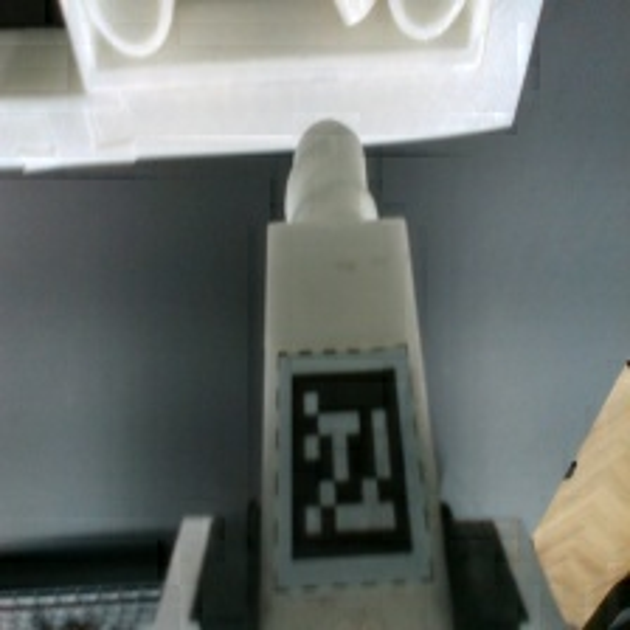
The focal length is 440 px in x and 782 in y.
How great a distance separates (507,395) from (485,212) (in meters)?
0.131

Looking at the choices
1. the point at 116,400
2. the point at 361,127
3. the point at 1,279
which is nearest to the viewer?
the point at 361,127

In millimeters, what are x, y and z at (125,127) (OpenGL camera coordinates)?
(-84, 44, -193)

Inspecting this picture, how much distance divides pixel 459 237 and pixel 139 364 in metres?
0.227

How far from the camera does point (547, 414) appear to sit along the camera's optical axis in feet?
1.245

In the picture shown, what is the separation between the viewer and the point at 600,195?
267 mm

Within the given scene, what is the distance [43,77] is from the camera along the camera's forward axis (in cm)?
19.1

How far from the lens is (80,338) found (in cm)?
30.5

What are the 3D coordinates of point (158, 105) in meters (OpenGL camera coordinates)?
(-0.068, 0.049, -0.189)

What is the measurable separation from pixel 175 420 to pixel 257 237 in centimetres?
13.9

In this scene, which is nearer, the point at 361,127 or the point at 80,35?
the point at 80,35

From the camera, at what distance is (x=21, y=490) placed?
0.397 m

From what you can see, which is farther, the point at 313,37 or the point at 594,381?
the point at 594,381

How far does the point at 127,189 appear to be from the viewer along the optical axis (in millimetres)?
249

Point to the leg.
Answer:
(344, 367)

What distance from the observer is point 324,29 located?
0.185 metres

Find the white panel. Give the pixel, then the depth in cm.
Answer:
(170, 113), 19.1 cm

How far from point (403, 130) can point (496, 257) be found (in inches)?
4.61

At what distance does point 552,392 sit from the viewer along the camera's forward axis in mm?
364
